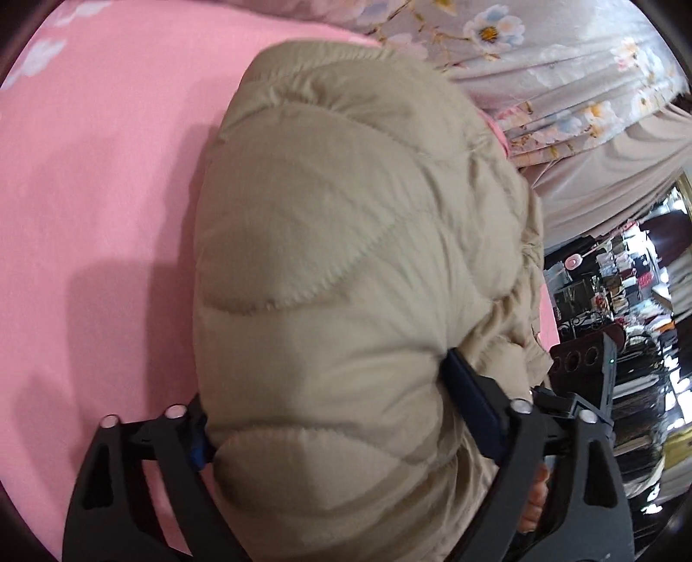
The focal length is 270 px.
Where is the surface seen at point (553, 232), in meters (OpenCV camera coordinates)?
(0.896, -0.205, 0.877)

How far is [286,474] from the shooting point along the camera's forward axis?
0.06m

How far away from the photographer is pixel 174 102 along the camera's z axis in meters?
0.14

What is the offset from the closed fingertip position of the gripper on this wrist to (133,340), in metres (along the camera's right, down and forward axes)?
(-0.114, -0.002, -0.023)

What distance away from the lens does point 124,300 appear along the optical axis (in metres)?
0.11

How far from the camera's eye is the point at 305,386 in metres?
0.07

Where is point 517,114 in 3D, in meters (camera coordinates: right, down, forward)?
(0.552, -0.534, 0.598)

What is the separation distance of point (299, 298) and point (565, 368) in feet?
0.88

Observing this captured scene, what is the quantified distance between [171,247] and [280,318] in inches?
4.48

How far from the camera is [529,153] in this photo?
2.211 feet

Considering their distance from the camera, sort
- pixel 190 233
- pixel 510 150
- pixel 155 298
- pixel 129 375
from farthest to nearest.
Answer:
pixel 510 150 → pixel 190 233 → pixel 155 298 → pixel 129 375

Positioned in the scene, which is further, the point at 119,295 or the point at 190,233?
the point at 190,233

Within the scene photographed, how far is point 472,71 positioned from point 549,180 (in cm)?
49.9

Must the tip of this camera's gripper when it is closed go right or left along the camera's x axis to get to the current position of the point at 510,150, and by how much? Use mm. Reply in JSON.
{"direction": "right", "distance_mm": 563}

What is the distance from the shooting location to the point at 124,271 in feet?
0.37

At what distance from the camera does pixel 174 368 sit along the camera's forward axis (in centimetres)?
11.7

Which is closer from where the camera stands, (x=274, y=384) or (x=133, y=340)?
(x=274, y=384)

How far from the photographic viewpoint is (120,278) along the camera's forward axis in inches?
4.39

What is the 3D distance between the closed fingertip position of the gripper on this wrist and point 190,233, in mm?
117

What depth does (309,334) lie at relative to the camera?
69mm

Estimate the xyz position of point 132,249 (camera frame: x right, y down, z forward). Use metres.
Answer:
(-0.126, -0.019, 0.120)

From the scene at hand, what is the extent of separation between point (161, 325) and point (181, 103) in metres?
0.16

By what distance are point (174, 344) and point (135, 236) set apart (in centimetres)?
6.9

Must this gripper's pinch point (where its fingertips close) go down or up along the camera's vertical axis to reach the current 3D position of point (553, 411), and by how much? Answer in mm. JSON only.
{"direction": "down", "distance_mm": 56}

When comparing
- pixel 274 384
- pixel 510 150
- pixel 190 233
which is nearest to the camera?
pixel 274 384

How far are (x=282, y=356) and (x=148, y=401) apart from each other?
105mm

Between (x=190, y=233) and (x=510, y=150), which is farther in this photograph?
(x=510, y=150)
